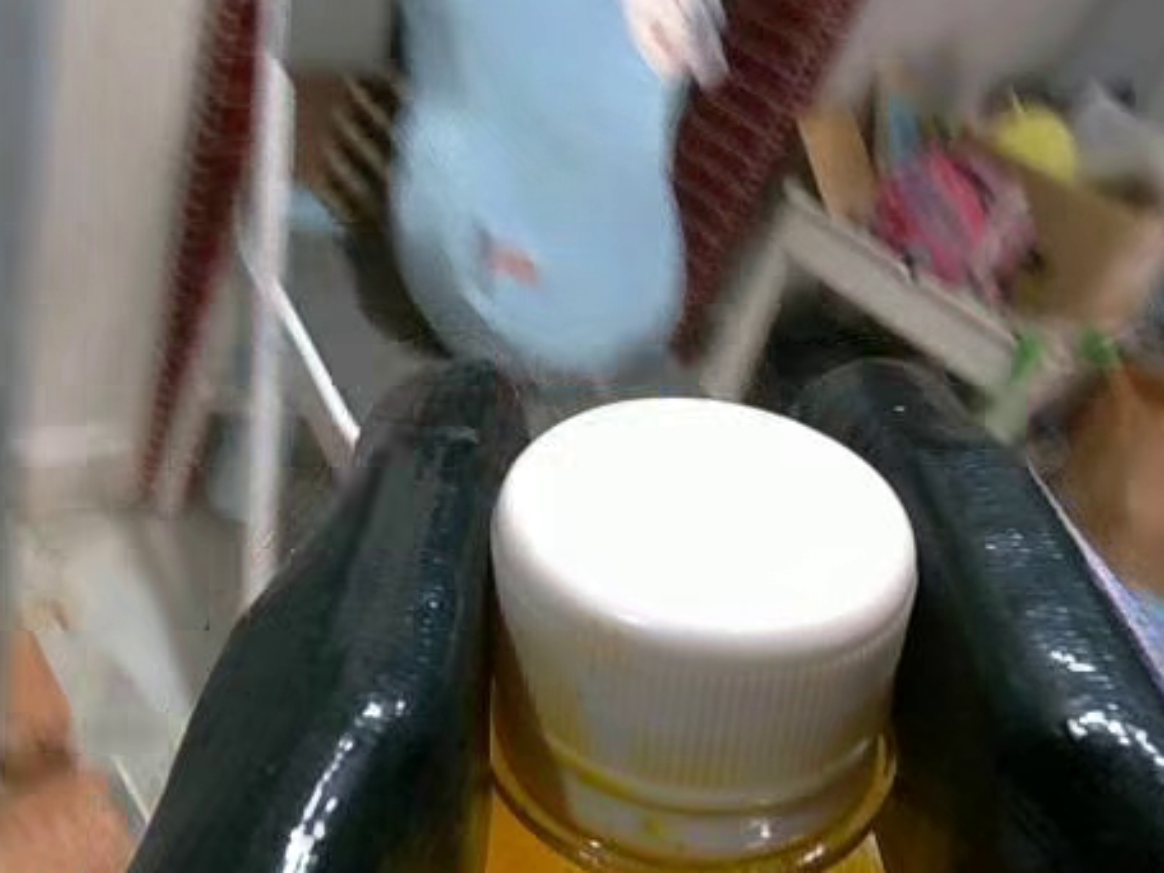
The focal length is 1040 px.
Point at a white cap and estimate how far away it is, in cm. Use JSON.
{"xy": [705, 562], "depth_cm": 6.5}
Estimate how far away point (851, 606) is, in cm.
6.3
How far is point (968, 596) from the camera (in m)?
0.06
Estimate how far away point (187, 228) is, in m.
1.01
